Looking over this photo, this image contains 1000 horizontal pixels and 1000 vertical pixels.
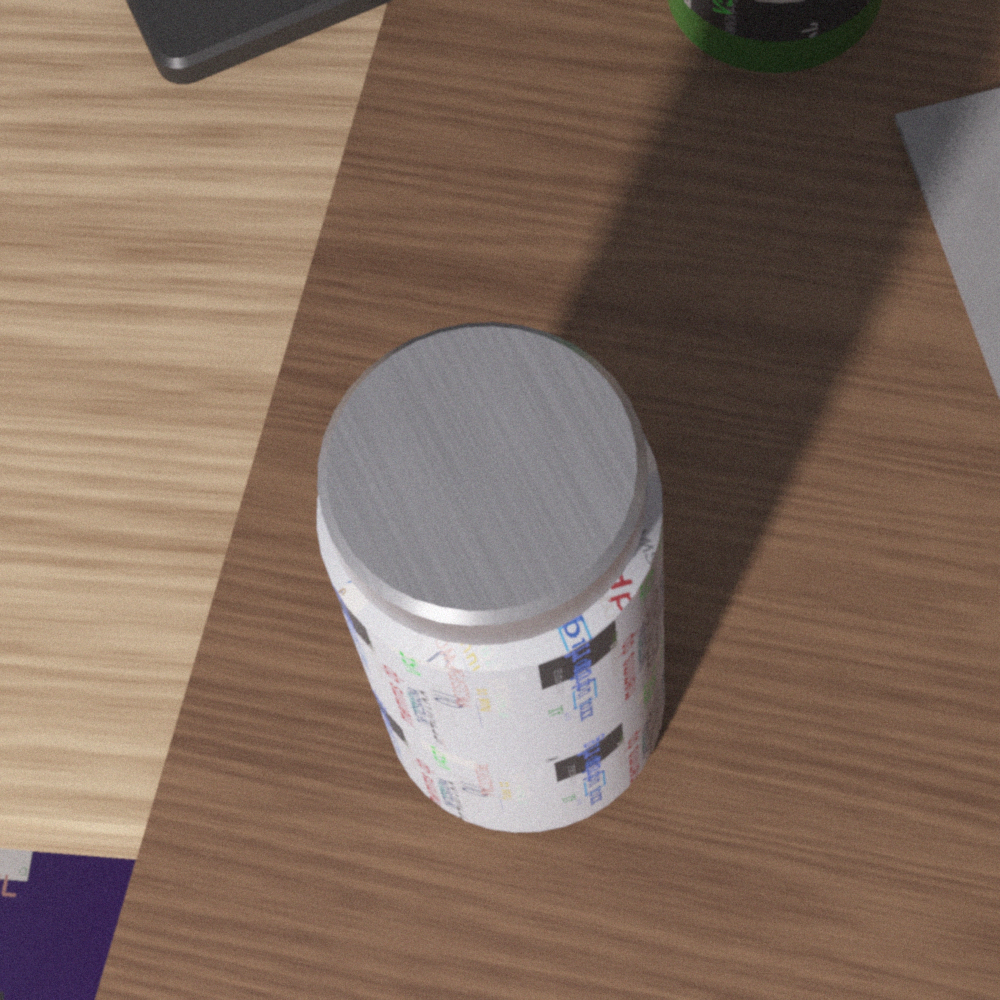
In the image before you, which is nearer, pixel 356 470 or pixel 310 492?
pixel 356 470

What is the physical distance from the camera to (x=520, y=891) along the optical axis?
543 mm

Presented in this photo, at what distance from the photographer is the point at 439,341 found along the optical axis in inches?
17.30

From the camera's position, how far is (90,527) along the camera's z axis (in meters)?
0.589

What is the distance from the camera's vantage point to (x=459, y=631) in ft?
1.386

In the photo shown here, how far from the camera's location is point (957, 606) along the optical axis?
1.848ft

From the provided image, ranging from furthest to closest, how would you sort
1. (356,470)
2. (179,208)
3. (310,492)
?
(179,208) → (310,492) → (356,470)

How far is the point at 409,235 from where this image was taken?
2.017ft

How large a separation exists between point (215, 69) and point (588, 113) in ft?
0.343

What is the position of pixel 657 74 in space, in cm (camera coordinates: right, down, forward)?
(4.3, -11.7, 62.9)

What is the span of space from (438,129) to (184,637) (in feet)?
0.518

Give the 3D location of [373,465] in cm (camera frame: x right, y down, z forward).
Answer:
(-2.4, -0.6, 43.0)

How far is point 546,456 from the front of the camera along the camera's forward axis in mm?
429

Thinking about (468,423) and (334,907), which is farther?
(334,907)

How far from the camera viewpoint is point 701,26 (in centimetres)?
62.1

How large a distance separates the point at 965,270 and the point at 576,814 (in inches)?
7.03

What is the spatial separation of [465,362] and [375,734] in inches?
5.94
